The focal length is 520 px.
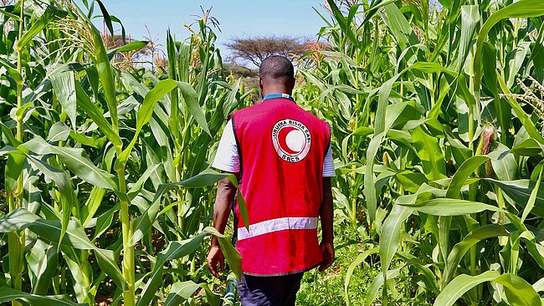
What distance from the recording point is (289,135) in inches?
85.1

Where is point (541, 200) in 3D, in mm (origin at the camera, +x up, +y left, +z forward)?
(-153, -872, 1687)

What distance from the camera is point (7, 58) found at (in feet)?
9.15

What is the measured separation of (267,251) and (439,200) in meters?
0.82

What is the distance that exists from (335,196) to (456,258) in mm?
2020

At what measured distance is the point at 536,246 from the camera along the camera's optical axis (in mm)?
1627

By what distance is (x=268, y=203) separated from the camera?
7.09 ft

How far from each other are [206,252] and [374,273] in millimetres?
1171

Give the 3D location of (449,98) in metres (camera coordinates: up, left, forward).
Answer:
(0.25, -0.82, 2.41)

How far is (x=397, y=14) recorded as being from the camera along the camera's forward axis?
250 cm

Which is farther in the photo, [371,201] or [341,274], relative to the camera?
[341,274]

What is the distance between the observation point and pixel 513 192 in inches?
67.2

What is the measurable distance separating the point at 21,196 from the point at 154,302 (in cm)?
84

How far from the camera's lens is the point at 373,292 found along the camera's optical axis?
193cm

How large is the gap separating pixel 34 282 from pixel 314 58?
412 centimetres

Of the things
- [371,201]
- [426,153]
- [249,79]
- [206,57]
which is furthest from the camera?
[249,79]

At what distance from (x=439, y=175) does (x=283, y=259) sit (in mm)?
717

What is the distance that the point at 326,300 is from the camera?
9.73ft

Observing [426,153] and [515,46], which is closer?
[426,153]

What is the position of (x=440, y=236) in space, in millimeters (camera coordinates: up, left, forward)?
(-318, -643, 1984)

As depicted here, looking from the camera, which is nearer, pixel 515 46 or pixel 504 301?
pixel 504 301

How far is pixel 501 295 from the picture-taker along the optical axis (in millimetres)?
2041

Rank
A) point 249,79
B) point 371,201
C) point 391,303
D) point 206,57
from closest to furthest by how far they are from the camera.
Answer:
point 371,201, point 391,303, point 206,57, point 249,79
